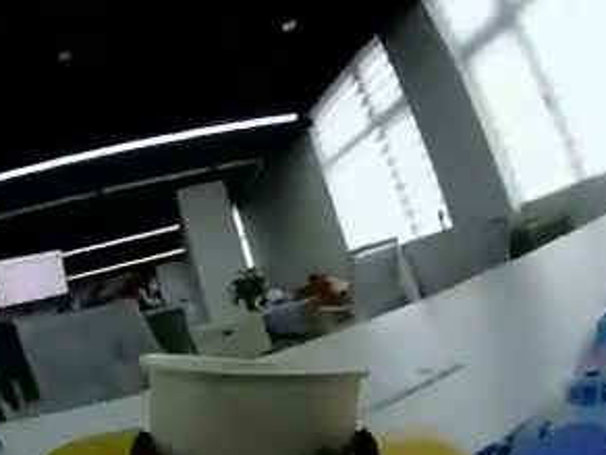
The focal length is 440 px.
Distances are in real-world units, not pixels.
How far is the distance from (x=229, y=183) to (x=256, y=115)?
4.519 ft

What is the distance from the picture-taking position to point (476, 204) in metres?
2.966

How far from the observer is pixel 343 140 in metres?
4.509

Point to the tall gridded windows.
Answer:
(584, 44)

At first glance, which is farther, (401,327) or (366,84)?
(366,84)

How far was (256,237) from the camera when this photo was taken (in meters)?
5.832

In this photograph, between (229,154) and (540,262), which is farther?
(229,154)

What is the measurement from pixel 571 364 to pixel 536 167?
2.456 m

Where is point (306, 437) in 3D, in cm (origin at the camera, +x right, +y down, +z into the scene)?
(0.1, 4.7, 9.2)

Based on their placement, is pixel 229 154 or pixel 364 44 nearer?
pixel 364 44

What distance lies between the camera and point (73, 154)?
3763 millimetres

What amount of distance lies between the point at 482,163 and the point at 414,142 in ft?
2.528

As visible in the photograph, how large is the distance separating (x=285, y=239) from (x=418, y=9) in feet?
11.820

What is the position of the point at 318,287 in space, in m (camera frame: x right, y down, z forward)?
(0.125, 0.476, 3.477)

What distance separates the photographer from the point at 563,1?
1.873 m

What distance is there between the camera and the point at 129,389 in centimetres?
124.2

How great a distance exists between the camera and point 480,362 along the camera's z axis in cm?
45.0

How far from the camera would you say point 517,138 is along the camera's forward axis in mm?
2517
